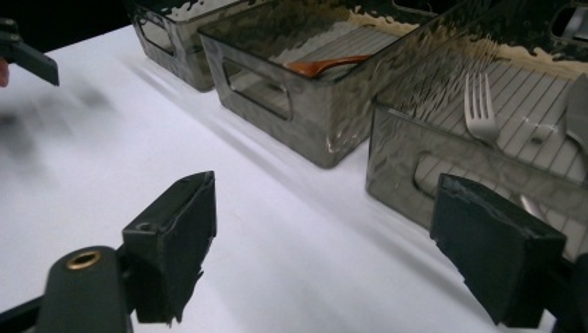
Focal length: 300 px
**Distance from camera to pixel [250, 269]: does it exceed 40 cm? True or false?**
false

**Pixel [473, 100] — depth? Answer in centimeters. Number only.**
27.5

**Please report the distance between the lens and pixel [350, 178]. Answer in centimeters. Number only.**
22.5

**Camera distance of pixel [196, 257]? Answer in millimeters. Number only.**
80

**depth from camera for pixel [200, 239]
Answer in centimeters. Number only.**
8.3

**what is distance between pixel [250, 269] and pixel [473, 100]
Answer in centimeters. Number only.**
24.5

